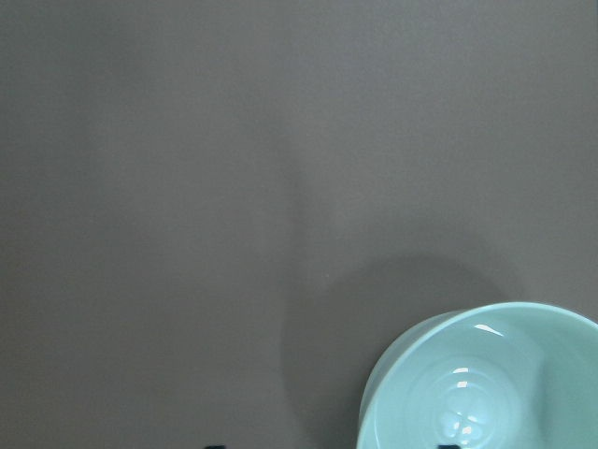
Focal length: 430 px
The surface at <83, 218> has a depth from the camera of eight inches.
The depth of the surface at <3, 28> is eight inches.
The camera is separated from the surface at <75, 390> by eight inches.
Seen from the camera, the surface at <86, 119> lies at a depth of eight inches.
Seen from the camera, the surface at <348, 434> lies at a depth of eight inches.
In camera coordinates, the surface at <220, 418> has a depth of eight inches.
